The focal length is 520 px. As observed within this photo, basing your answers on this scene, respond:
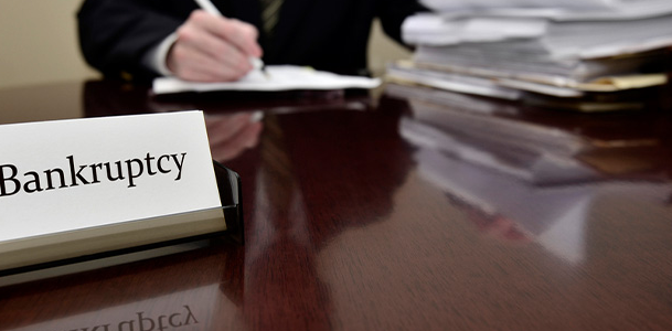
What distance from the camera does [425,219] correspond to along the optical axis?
0.87ft

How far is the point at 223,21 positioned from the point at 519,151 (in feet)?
1.50

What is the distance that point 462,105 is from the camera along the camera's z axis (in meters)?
0.66

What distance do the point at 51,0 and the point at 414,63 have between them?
56.1 inches

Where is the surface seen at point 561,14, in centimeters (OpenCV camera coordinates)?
(26, -17, 60)

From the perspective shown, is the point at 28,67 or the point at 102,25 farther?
the point at 28,67

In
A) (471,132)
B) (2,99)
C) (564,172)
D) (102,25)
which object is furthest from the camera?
(102,25)

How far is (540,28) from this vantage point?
0.61 meters

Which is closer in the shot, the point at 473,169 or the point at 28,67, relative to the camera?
the point at 473,169

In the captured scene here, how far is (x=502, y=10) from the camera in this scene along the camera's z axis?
2.23 feet

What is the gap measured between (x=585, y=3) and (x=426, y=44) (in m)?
0.30

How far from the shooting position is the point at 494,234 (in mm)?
247

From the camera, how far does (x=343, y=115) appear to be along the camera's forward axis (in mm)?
592

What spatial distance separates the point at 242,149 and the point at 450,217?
0.21m

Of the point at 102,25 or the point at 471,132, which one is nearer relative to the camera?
the point at 471,132

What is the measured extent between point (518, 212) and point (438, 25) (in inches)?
22.9

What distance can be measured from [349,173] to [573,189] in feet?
0.46

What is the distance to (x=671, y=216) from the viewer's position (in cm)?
27

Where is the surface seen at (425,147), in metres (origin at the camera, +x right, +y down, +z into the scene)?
(0.07, -0.02, 0.43)

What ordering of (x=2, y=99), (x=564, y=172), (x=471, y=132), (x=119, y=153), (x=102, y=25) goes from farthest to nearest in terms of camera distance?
1. (x=102, y=25)
2. (x=2, y=99)
3. (x=471, y=132)
4. (x=564, y=172)
5. (x=119, y=153)

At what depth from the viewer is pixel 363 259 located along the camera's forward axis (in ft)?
0.71

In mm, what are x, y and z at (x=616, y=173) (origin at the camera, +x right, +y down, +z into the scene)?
(189, 6, 353)

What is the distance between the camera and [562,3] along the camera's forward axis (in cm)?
63
